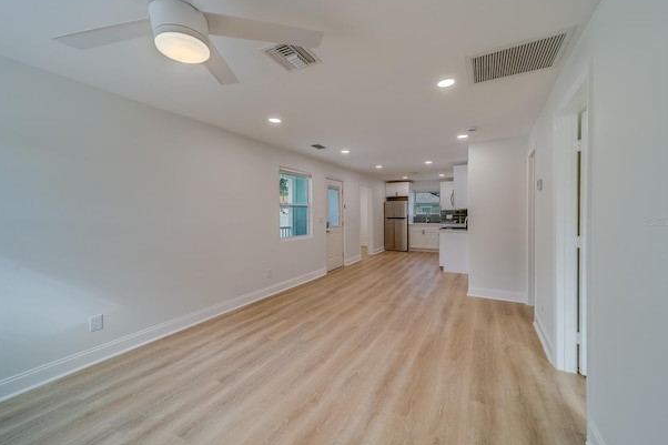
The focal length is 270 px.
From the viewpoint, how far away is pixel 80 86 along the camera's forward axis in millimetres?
2268

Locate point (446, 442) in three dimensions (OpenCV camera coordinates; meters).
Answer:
(0.63, 1.22, 1.51)

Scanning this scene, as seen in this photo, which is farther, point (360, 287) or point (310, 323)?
point (360, 287)

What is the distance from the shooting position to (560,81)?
2.07 metres

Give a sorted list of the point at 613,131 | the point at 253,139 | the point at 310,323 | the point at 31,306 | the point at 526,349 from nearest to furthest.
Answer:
the point at 613,131 → the point at 31,306 → the point at 526,349 → the point at 310,323 → the point at 253,139

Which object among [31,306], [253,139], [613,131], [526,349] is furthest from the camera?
[253,139]

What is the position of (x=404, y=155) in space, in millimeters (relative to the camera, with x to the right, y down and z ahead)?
(1322, -1251, 5101)

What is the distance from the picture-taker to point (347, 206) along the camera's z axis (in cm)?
684

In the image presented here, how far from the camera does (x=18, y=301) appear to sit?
1.97 meters

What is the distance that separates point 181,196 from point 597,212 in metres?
3.47

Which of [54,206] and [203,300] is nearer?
[54,206]

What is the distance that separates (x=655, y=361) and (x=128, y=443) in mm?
2479

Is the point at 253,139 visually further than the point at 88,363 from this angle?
Yes

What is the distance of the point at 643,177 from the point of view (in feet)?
3.37

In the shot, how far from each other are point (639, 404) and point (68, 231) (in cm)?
360

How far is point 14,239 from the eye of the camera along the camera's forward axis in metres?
1.96

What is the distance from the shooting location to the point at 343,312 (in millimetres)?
3550

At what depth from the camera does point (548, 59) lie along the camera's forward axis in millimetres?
1892

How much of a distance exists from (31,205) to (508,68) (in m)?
3.71

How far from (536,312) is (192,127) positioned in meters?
4.42

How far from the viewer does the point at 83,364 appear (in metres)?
2.28

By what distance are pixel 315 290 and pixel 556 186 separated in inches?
138

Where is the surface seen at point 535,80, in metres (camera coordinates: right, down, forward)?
(1.63, -1.15, 2.20)
